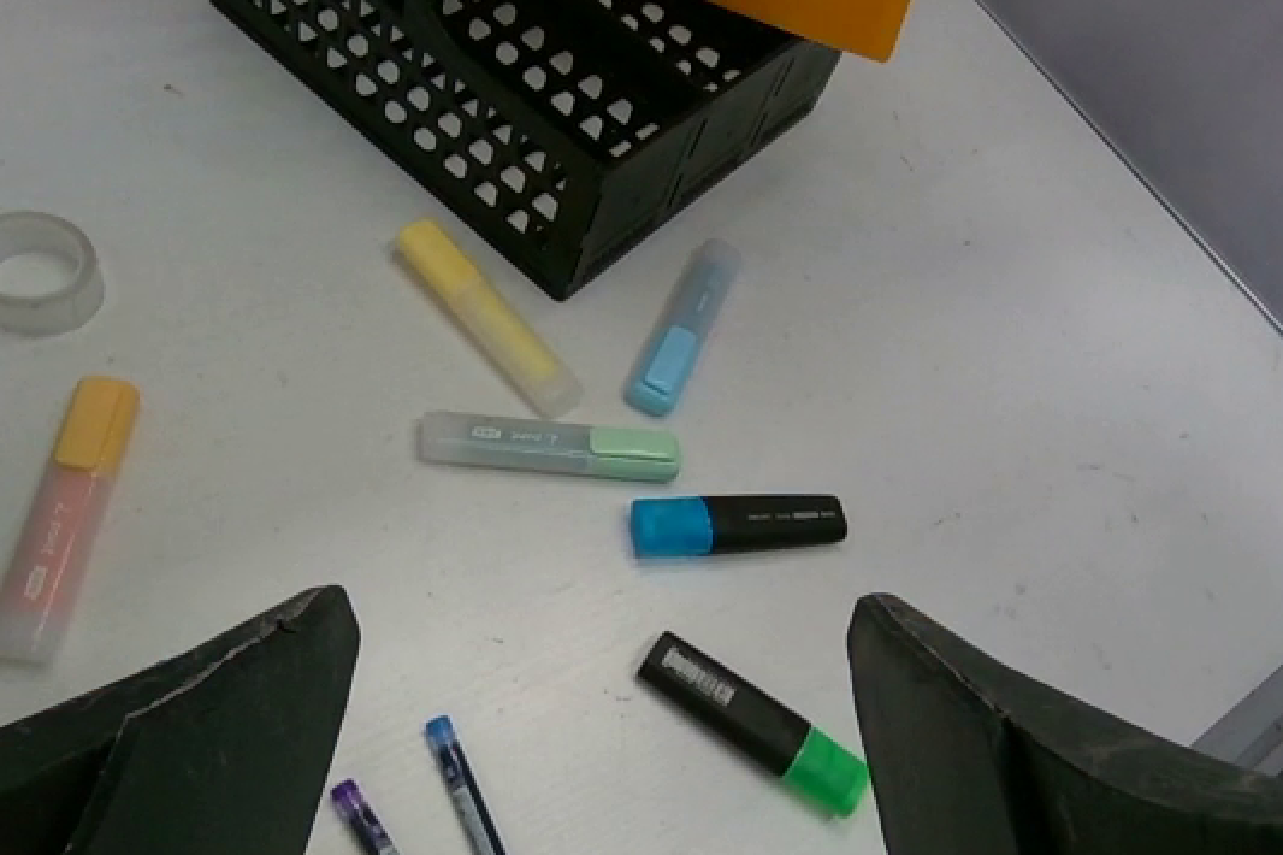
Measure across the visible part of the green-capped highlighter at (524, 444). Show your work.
Physical size ≈ 11.8 cm
Opposite edges: (418, 435), (680, 459)
Apparent size = sqrt((680 - 418)^2 + (459 - 435)^2) = 263 px
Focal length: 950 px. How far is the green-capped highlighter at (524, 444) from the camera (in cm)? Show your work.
Depth = focal length * physical size / apparent size = 950 * 11.8 / 263 = 42.6 cm
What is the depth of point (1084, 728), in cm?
8.9
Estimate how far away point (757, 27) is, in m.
0.58
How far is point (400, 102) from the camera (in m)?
0.46
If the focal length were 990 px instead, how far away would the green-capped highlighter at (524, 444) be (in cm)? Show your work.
Depth = focal length * physical size / apparent size = 990 * 11.8 / 263 = 44.4 cm
